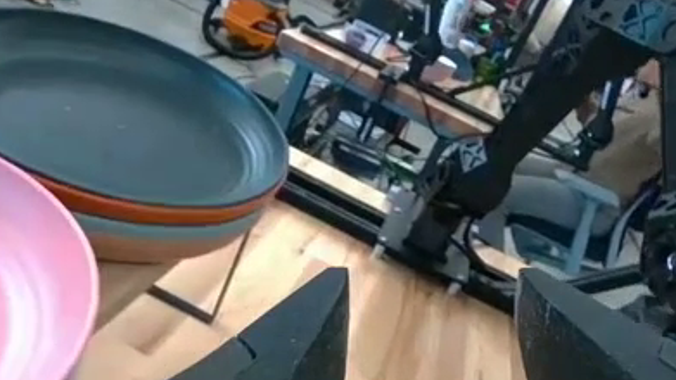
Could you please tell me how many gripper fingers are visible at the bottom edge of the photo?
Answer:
There are two gripper fingers at the bottom edge.
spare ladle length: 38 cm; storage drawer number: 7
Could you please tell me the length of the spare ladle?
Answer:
38 cm
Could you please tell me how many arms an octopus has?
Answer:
An octopus has eight arms.
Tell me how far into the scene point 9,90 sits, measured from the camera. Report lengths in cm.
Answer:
About 32.6 centimetres.
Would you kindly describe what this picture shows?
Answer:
The picture shows colourful round plates on the left above a light wooden surface, with black robotic equipment on the right and a cluttered workspace behind.
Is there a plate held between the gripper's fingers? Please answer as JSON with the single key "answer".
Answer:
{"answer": "no"}
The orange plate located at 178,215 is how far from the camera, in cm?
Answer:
Approximately 28.0 centimetres.
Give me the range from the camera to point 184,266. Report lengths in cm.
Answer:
It's about 54.9 centimetres away.
